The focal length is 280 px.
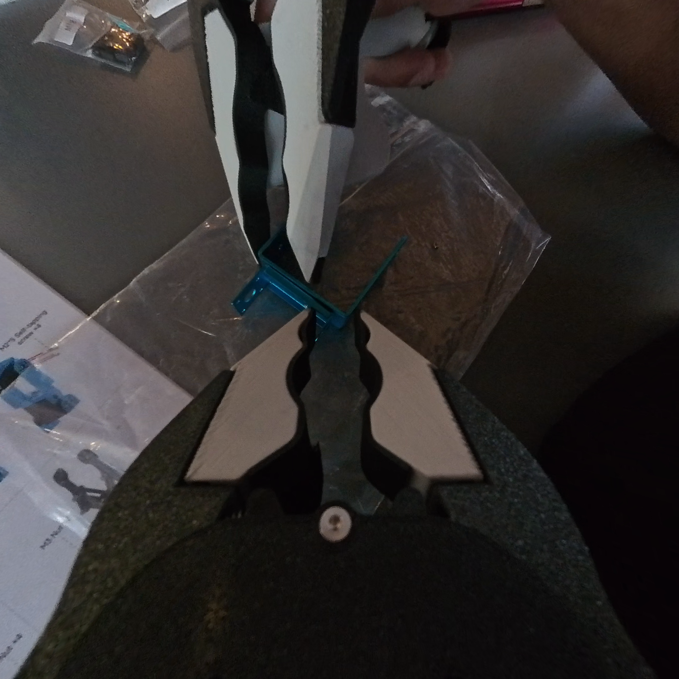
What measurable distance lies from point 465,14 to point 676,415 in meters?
0.33

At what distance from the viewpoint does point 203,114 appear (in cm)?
18.6

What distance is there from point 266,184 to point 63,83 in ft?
0.52

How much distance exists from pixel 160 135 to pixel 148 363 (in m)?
0.14

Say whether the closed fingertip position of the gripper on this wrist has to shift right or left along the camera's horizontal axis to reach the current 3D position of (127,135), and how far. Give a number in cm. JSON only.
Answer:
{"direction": "left", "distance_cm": 13.1}

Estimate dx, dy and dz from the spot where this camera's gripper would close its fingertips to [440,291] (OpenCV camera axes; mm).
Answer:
(64, -16, 27)

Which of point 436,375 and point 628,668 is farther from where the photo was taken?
point 436,375

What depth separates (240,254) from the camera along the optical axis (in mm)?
168

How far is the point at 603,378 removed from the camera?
18.0 cm

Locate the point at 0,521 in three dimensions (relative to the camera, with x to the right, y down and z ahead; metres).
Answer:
(-0.149, 0.080, 0.125)

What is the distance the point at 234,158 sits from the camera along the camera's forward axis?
134mm

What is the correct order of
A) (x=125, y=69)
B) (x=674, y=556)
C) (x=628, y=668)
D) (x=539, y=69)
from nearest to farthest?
(x=628, y=668) < (x=674, y=556) < (x=125, y=69) < (x=539, y=69)

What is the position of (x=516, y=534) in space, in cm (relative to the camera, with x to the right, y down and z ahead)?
(3.3, 3.7, 5.4)

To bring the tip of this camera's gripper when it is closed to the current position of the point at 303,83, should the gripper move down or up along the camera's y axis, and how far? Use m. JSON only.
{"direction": "up", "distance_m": 0.071}

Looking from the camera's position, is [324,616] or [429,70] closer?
[324,616]

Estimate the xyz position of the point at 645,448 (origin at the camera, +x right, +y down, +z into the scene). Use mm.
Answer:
(174, 62, 162)

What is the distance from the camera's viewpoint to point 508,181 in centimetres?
20.6

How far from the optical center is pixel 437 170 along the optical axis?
0.657ft

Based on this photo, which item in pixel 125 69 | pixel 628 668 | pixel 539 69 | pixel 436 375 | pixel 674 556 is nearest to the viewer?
pixel 628 668

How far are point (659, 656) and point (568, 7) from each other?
346 mm

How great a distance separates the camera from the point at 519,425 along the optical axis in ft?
0.55

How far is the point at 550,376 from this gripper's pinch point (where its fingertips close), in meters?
0.14

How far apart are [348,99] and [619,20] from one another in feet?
0.67

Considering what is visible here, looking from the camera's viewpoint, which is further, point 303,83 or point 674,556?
point 674,556

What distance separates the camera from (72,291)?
15.1cm

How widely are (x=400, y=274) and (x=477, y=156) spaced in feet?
0.38

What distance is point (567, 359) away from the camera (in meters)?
0.18
